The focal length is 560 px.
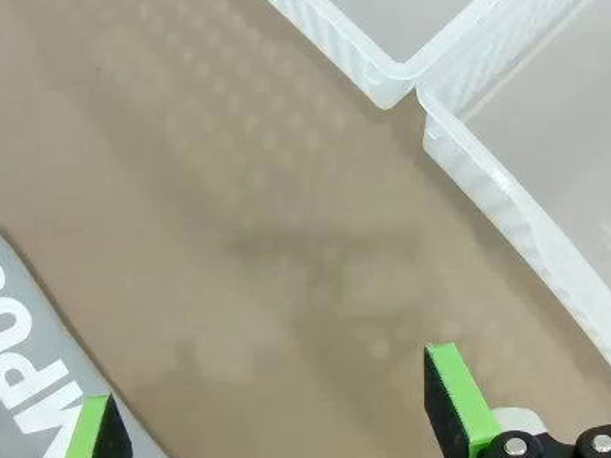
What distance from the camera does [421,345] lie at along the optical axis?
0.240 m

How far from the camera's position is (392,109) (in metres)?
0.251

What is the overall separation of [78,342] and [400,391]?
0.152 metres

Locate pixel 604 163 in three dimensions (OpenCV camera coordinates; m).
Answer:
(0.144, -0.031, 0.241)

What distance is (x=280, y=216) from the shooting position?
9.79 inches

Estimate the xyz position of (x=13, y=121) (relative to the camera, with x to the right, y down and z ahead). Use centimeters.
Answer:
(-15.3, -5.7, 26.1)

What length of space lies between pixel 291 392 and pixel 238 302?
0.047 meters

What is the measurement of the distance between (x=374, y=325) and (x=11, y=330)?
160 millimetres

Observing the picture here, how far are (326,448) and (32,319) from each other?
14.5cm

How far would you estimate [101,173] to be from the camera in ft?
0.837

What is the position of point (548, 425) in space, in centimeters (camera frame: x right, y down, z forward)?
(11.5, 9.1, 23.2)

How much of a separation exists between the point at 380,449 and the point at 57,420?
0.465 ft

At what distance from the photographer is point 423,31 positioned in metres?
0.251

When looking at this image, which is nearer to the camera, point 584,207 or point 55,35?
point 584,207

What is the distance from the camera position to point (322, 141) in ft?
0.823

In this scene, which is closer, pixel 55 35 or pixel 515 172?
pixel 515 172

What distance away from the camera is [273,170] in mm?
251

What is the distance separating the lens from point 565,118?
0.799 ft

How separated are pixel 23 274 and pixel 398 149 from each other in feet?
0.607

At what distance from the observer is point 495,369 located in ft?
0.777

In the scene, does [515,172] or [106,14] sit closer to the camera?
[515,172]
